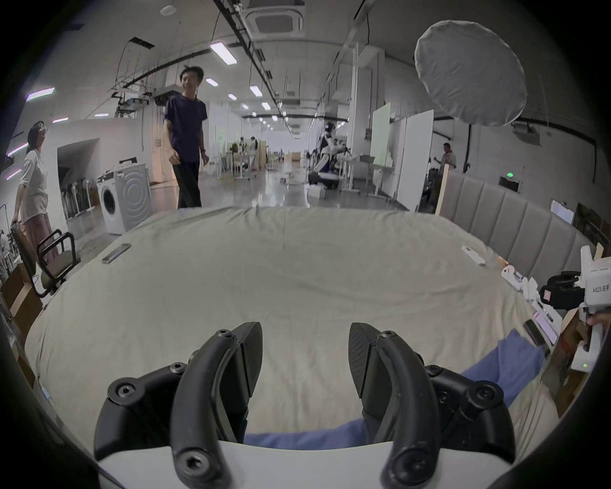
[INFO] nearest to cam (the spot at x=405, y=109|the spot at x=449, y=227): The spot at x=449, y=227
[INFO] nearest to cam (the spot at x=298, y=162|the spot at x=303, y=325): The spot at x=303, y=325
[INFO] nearest to cam (the spot at x=443, y=306|the spot at x=154, y=173): The spot at x=443, y=306
